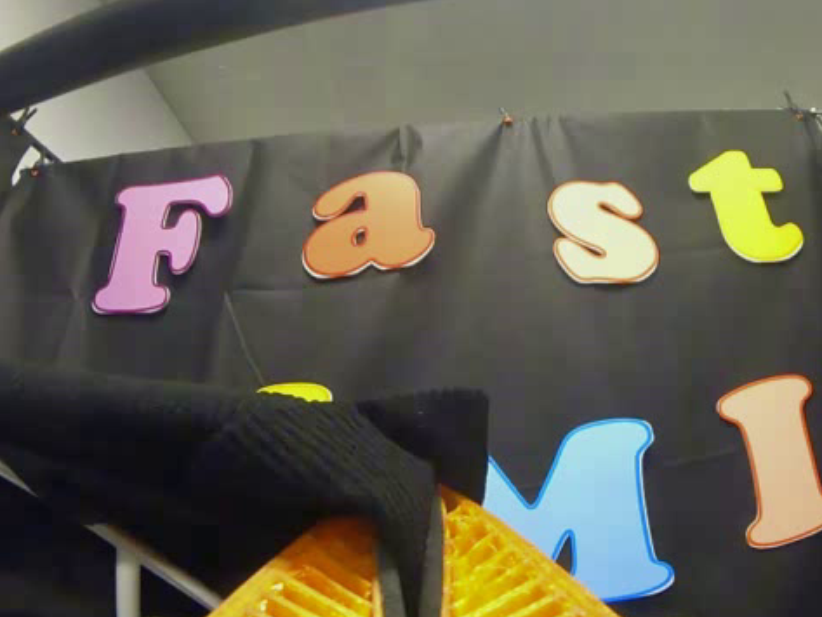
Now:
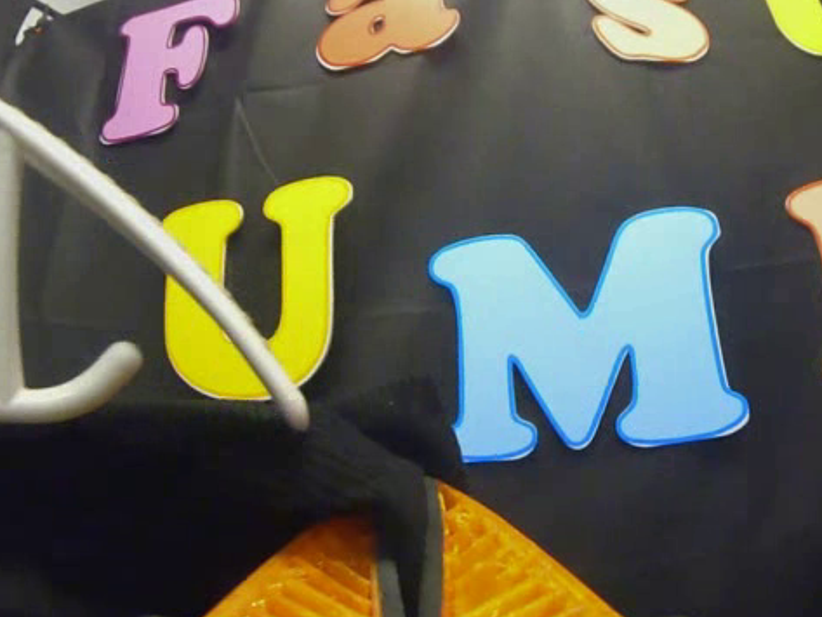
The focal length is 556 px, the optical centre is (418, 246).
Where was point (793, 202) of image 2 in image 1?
[723, 404]
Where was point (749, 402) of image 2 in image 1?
[674, 568]
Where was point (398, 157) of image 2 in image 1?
[374, 370]
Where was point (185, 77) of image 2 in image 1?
[177, 261]
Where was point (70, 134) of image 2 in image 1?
[63, 294]
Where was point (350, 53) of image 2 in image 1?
[333, 262]
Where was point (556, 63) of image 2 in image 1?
[520, 283]
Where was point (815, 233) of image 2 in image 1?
[742, 429]
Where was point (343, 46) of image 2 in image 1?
[327, 254]
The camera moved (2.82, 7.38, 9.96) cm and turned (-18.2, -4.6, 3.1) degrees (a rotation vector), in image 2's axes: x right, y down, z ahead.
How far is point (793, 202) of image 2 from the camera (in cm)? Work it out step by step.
In image 1: (723, 404)
Lens distortion: too large to triangulate
Depth ≈ 58.2 cm
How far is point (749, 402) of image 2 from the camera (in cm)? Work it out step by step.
In image 1: (674, 568)
Lens distortion: too large to triangulate
Depth ≈ 53.2 cm
